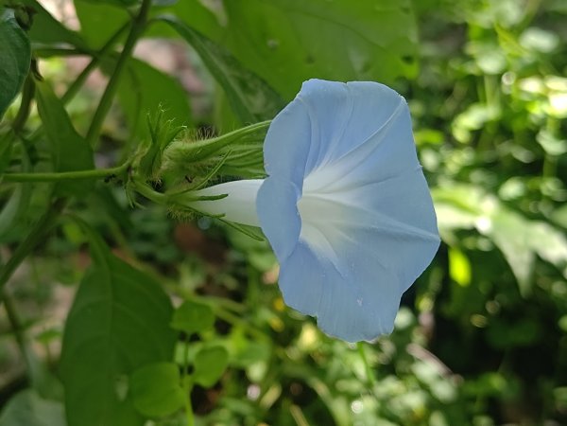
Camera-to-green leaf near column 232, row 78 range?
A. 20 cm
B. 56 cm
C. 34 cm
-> A.
